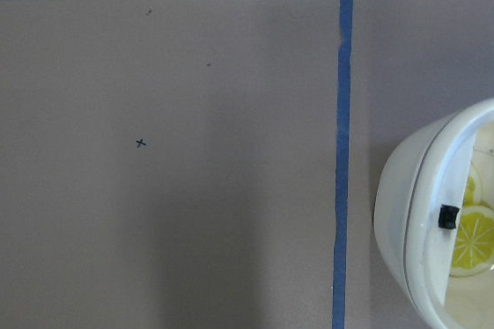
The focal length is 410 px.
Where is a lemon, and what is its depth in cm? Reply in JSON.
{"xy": [480, 238], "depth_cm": 32.4}
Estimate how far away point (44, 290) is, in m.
0.350
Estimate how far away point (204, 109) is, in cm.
33.5
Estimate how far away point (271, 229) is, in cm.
33.8
